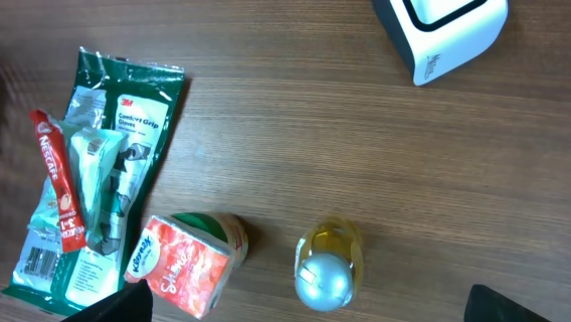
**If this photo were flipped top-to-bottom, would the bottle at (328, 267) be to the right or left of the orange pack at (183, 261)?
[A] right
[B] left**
A

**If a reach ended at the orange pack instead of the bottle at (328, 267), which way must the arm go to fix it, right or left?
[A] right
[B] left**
A

